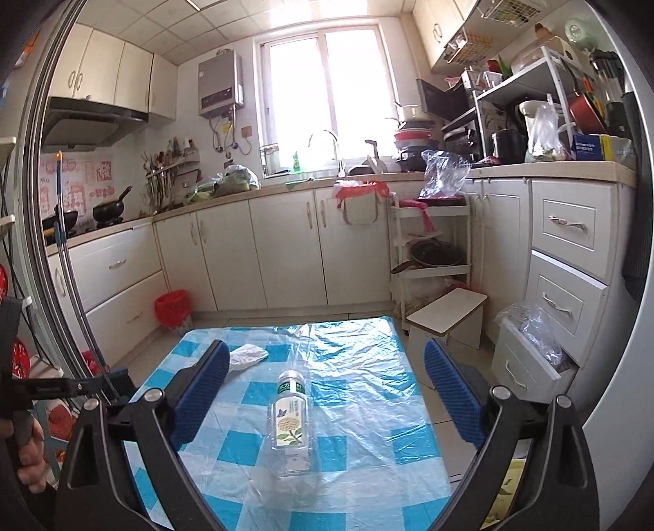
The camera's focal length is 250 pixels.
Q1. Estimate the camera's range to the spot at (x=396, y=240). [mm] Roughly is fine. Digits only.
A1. 1151

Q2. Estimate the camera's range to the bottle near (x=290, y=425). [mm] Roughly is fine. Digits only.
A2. 236

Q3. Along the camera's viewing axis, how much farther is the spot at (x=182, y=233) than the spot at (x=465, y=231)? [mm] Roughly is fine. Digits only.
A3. 340

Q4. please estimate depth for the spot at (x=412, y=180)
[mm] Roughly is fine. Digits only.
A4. 1177

